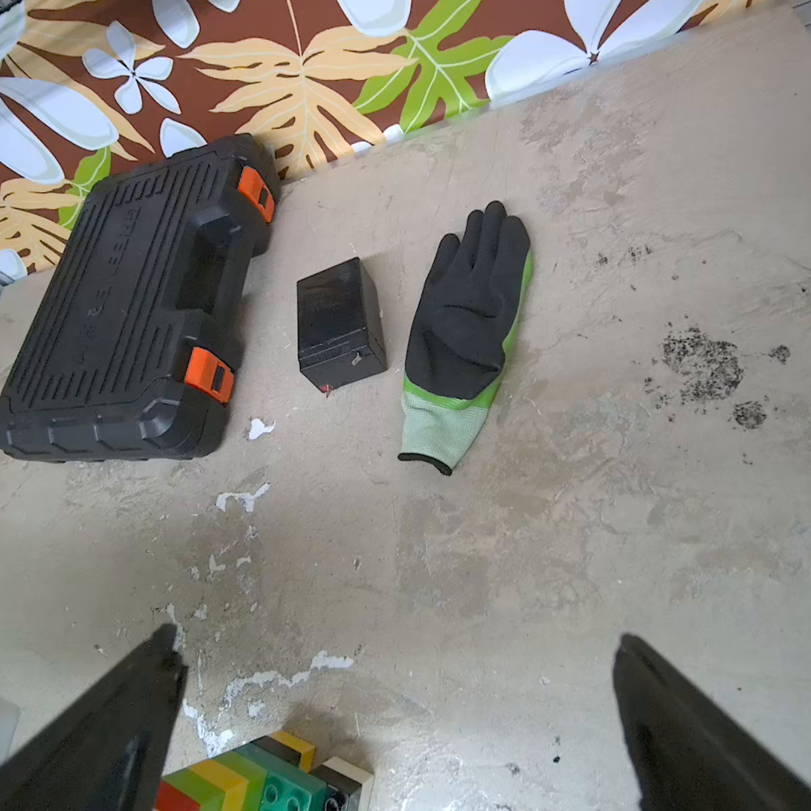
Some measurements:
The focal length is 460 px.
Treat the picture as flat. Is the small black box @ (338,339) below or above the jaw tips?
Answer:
above
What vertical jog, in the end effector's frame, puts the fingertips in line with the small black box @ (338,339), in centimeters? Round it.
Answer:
4 centimeters down
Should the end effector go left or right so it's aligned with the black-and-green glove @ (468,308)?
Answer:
right
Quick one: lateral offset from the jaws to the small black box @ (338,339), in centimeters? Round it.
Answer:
5 centimeters left
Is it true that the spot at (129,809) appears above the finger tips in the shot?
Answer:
no
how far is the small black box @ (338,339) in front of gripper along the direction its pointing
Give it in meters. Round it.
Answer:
0.32 meters
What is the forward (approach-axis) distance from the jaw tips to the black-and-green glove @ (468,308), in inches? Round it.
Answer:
13 inches
